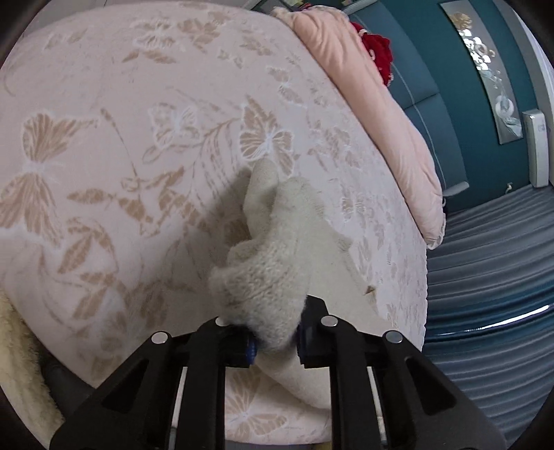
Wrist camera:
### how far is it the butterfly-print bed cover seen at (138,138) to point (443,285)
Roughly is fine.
2.19 m.

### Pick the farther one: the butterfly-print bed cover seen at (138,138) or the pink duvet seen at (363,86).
The pink duvet.

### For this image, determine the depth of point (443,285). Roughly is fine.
1.45 m.

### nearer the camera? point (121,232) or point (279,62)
Point (121,232).

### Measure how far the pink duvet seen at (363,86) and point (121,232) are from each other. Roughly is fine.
0.96 m.

